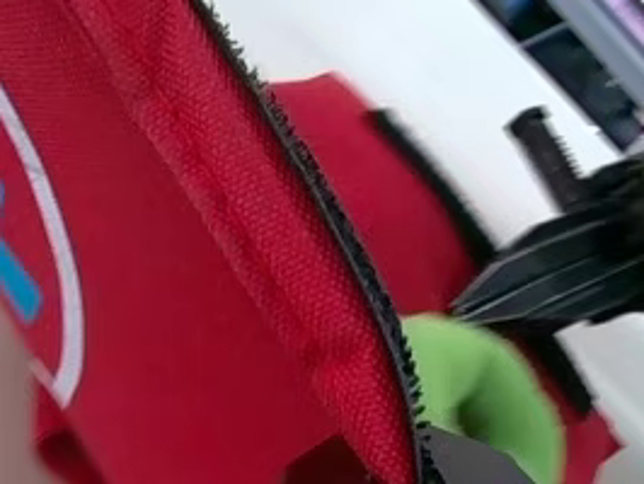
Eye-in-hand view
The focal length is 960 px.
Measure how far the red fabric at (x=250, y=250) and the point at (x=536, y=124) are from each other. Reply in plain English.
Taking depth into account, the red fabric at (x=250, y=250) and the point at (x=536, y=124) are 34.5 centimetres apart.

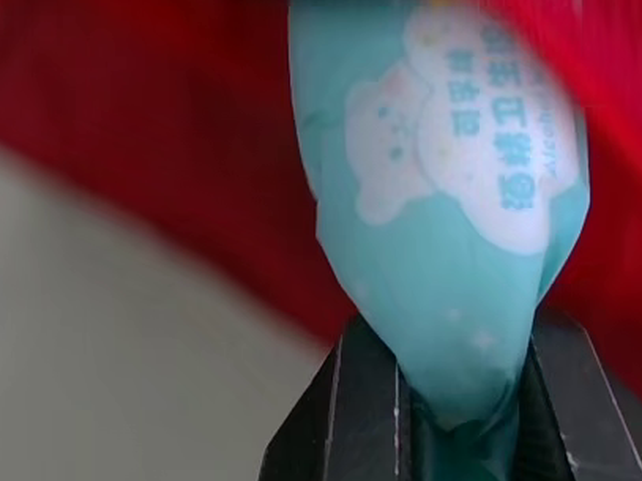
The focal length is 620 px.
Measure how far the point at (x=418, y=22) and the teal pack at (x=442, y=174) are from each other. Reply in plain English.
Taking depth into account, the point at (x=418, y=22) and the teal pack at (x=442, y=174) are 2.0 centimetres apart.

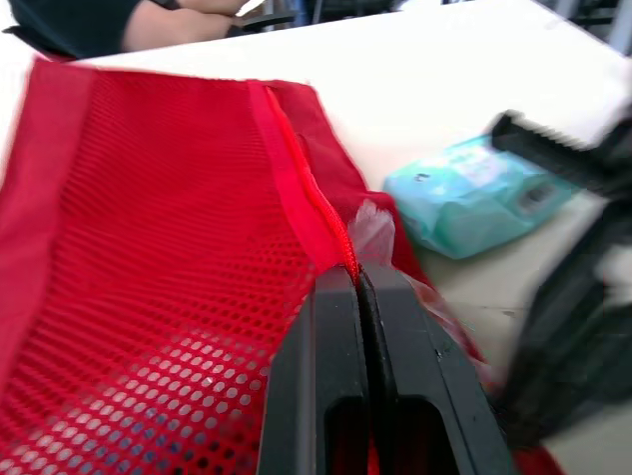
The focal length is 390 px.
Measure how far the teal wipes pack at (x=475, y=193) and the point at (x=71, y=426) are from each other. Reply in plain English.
Taking depth into account, the teal wipes pack at (x=475, y=193) and the point at (x=71, y=426) are 17.5 centimetres apart.

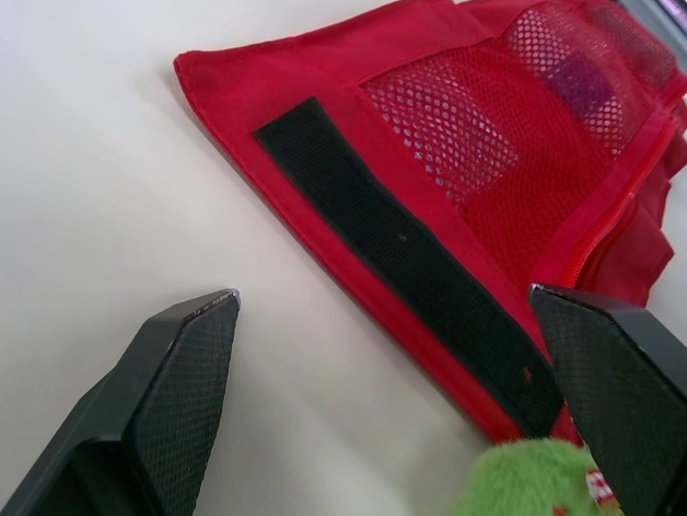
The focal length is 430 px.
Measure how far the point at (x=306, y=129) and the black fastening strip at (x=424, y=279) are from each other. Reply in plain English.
Taking depth into account, the point at (x=306, y=129) and the black fastening strip at (x=424, y=279) are 5.7 centimetres apart.

